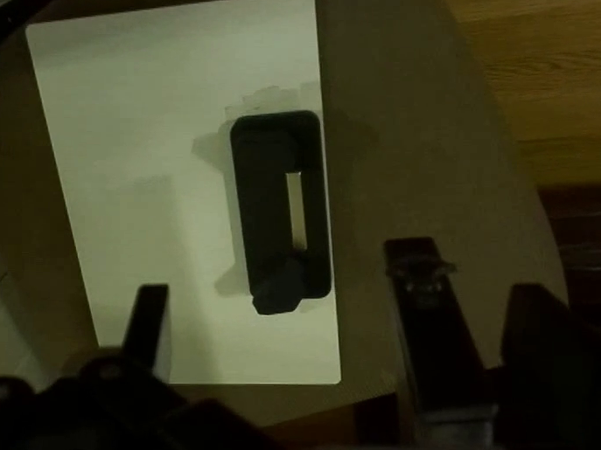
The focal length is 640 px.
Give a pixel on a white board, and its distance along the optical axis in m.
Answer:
(130, 128), 0.439 m

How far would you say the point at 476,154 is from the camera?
44.4 centimetres

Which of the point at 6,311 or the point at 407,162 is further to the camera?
the point at 6,311

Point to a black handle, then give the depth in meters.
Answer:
(262,188), 0.435 meters

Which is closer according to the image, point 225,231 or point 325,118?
point 325,118

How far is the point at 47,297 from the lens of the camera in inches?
20.24

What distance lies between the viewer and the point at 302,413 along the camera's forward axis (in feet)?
1.790

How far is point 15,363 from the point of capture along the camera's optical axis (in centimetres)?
76.0

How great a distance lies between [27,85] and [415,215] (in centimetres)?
29.0

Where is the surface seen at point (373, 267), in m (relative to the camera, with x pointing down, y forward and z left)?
(0.031, 0.478, -0.052)

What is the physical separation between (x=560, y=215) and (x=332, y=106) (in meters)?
0.473

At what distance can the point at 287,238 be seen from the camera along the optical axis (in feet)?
1.481

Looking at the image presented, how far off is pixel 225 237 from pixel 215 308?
2.48 inches

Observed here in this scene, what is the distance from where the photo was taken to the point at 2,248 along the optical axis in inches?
20.05

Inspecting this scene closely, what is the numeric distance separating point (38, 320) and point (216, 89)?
262 millimetres

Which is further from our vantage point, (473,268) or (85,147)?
(473,268)

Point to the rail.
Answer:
(439,336)

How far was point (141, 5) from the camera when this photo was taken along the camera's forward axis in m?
0.413

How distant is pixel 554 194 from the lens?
0.960 meters

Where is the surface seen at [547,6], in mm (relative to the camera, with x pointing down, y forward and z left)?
(-273, 848, -304)
